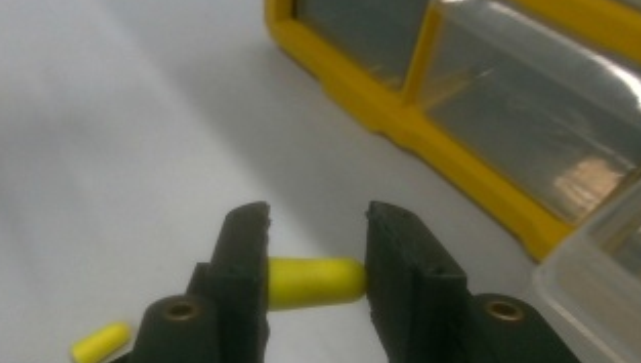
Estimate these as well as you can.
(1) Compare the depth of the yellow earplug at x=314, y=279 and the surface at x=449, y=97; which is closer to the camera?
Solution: yellow earplug at x=314, y=279
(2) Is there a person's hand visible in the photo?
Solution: No, there isn't.
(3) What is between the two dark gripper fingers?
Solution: A small yellow foam plug
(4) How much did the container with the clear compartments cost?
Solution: The photo can't show what the container cost.
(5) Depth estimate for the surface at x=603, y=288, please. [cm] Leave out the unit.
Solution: 11.5
